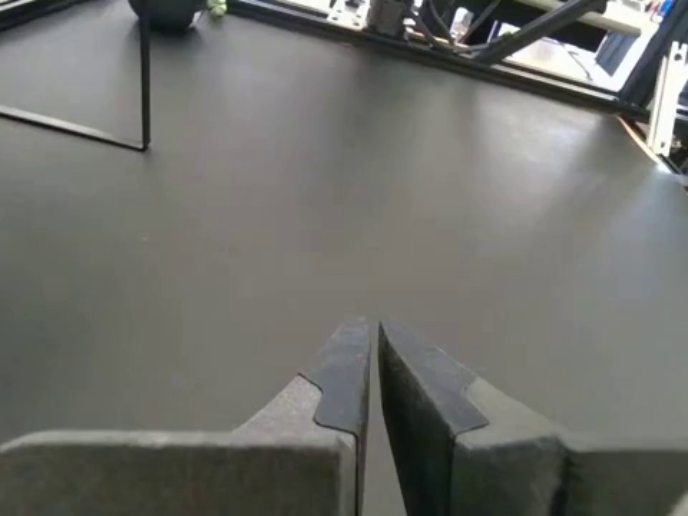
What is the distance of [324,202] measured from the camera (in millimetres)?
330

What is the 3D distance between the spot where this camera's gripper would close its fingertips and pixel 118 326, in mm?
152

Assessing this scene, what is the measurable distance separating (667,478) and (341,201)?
30.8cm

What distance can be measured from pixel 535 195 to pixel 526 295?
149 millimetres

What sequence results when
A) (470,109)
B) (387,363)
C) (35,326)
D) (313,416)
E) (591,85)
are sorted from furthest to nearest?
(591,85)
(470,109)
(35,326)
(387,363)
(313,416)

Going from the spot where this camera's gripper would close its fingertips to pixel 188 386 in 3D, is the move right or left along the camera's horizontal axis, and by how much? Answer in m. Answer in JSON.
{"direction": "left", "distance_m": 0.073}

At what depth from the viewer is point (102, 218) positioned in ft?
0.866

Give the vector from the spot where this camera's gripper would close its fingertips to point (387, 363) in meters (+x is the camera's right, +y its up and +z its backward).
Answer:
(0.003, 0.000, 0.019)

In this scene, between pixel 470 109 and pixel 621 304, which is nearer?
pixel 621 304

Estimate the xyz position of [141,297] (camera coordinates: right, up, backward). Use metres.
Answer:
(-0.102, -0.020, -0.229)

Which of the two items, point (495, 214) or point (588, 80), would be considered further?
point (588, 80)

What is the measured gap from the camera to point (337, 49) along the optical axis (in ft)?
1.969

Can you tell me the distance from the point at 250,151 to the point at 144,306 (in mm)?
174

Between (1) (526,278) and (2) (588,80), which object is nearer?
(1) (526,278)

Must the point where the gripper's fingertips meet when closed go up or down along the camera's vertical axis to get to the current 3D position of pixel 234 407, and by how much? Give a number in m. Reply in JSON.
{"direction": "down", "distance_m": 0.044}

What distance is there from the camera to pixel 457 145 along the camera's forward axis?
0.462 m

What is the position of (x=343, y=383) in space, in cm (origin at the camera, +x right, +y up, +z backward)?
(0.0, -2.0, -7.2)

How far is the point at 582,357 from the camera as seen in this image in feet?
0.899

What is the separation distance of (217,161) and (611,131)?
52.1cm

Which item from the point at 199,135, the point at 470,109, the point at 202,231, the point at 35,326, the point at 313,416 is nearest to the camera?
the point at 313,416

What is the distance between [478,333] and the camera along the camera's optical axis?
0.268m

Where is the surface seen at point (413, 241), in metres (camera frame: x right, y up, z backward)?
(0.047, 0.011, -0.321)

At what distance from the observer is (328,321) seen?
0.247 metres

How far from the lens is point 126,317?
21.8 cm

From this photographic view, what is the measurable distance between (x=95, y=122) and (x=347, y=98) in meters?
0.248

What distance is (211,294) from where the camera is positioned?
241 millimetres

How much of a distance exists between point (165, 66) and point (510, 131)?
37.1 centimetres
